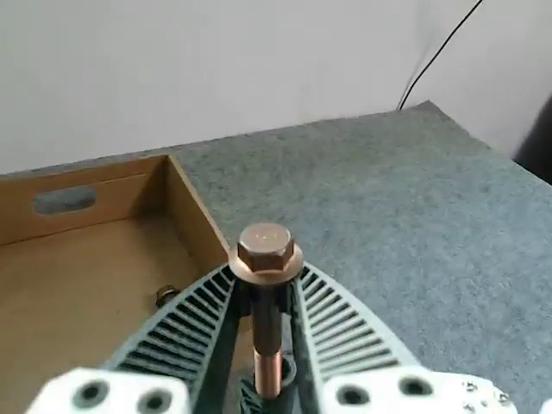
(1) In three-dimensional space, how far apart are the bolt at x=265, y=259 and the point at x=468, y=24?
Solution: 66.6 cm
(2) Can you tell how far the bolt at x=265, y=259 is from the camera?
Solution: 10.8 cm
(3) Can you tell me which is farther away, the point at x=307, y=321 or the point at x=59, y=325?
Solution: the point at x=59, y=325
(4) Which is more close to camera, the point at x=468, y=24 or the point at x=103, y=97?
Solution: the point at x=103, y=97
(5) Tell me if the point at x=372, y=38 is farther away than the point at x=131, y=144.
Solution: yes
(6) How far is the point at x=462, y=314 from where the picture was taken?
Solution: 35.5 cm
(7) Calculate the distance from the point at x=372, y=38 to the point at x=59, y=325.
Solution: 49.2 cm
